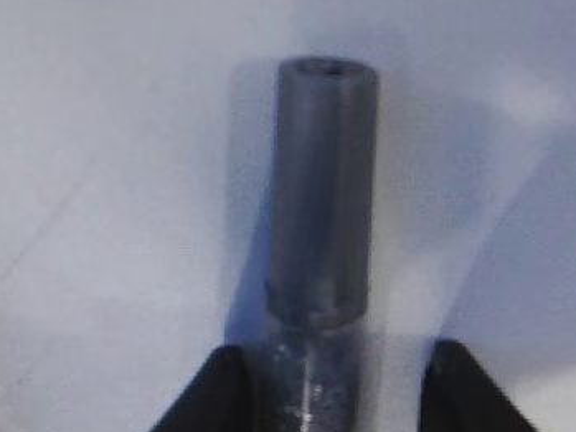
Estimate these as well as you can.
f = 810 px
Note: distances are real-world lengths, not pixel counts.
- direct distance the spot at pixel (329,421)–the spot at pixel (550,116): 5 centimeters.
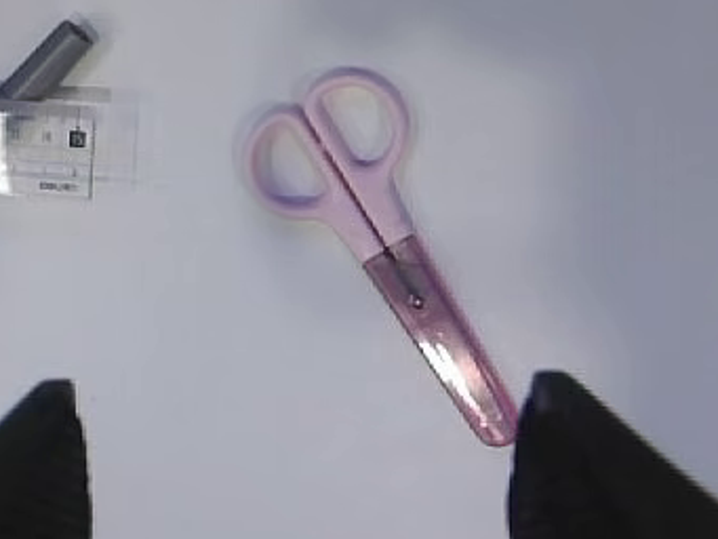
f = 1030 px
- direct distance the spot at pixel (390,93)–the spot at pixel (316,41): 3 centimeters.
